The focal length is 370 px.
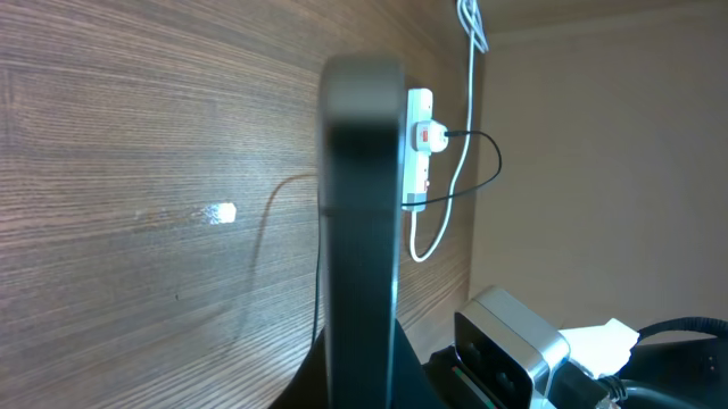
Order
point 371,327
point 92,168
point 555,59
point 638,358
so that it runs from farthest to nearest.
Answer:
point 555,59 > point 92,168 > point 638,358 > point 371,327

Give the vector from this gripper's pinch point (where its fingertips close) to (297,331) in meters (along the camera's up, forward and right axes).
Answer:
(-0.114, 0.338, -0.078)

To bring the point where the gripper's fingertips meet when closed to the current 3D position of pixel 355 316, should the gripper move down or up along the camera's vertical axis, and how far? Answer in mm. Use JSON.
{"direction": "up", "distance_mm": 17}

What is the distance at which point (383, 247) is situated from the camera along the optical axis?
0.172 ft

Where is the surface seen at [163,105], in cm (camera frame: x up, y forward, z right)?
(7.7, 28.1, -15.4)

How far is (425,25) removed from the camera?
63.6cm

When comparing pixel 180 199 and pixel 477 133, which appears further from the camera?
pixel 477 133

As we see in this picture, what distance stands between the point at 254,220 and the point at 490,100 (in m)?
0.751

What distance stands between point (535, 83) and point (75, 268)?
3.007 feet

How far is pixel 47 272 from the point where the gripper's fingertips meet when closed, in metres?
0.242

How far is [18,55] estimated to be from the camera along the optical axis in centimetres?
21.2

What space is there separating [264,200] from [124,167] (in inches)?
5.24

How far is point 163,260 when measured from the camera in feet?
0.960

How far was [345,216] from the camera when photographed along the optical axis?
51mm

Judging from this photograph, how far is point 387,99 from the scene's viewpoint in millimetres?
48

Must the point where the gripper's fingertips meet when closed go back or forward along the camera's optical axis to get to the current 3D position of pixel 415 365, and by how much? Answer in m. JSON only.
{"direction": "back", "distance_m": 0.028}

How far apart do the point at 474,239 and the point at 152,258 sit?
826 millimetres

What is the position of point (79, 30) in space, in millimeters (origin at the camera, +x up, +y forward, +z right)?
(113, 233, -183)

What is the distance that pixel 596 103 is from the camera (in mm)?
796

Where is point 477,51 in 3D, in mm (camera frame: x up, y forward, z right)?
(361, 859, 263)

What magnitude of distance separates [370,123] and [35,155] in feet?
0.872

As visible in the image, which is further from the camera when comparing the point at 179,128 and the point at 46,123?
the point at 179,128

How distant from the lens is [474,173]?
93.3 centimetres

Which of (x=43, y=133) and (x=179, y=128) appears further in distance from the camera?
(x=179, y=128)

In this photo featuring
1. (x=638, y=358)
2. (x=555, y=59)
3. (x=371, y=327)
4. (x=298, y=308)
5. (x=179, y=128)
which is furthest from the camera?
(x=555, y=59)

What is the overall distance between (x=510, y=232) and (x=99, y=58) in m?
0.883

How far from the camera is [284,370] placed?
1.389ft
